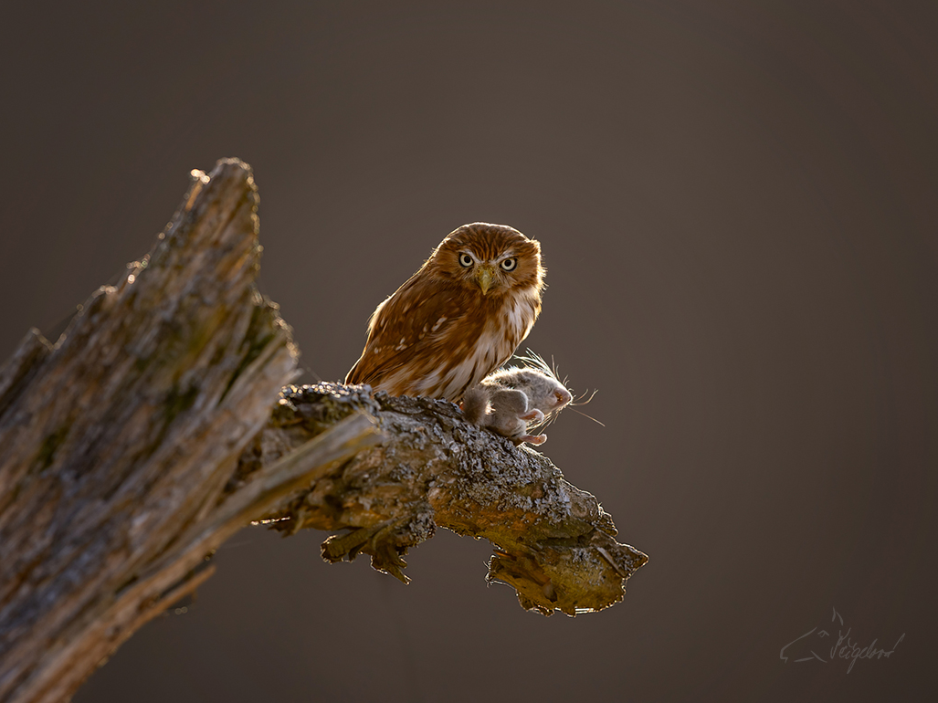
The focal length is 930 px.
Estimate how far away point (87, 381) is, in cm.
41.7
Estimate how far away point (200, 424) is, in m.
0.41
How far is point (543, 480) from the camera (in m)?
0.57
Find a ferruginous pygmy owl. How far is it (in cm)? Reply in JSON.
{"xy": [455, 314], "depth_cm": 65.9}
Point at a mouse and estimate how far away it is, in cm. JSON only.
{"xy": [501, 412], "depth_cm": 58.8}
